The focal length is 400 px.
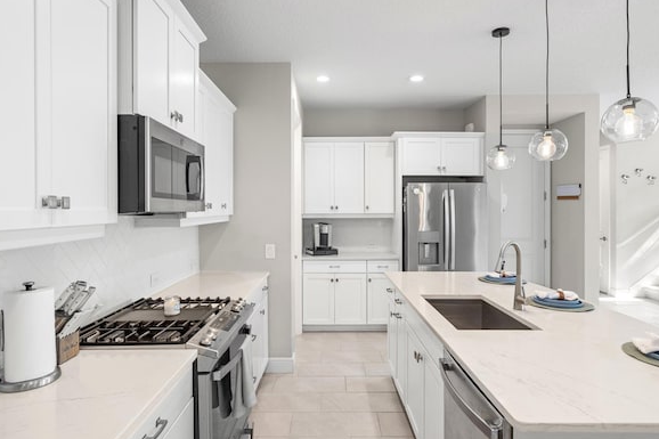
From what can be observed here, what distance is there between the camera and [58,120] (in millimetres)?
1220

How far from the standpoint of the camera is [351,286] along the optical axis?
15.5 ft

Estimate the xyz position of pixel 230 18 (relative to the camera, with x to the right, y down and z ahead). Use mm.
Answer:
(-679, -1383, 2782)

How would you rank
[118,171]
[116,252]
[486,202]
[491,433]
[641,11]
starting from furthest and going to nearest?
[486,202] > [641,11] > [116,252] > [118,171] > [491,433]

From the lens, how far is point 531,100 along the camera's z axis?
4.58 meters

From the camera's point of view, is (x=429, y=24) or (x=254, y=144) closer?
(x=429, y=24)

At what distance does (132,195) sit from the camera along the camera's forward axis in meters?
1.57

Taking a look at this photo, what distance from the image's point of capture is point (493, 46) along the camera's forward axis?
127 inches

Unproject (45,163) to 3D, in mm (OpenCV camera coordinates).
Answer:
(-812, -160, 1160)

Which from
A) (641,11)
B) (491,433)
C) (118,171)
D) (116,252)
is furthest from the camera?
(641,11)

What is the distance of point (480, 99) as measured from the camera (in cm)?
473

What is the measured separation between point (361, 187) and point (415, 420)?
306cm

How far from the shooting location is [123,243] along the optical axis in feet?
7.30

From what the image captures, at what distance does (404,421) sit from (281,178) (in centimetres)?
212

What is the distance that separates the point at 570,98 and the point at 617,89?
1.45 ft

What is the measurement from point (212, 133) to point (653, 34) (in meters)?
3.40

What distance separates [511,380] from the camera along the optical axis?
4.11 ft

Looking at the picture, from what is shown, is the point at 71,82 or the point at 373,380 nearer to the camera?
the point at 71,82

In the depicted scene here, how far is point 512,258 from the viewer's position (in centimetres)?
508

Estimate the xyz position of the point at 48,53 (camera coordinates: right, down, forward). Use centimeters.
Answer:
(-81, -48, 117)

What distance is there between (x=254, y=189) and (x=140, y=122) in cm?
196

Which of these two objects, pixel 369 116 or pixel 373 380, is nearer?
pixel 373 380

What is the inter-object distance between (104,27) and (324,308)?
376 cm
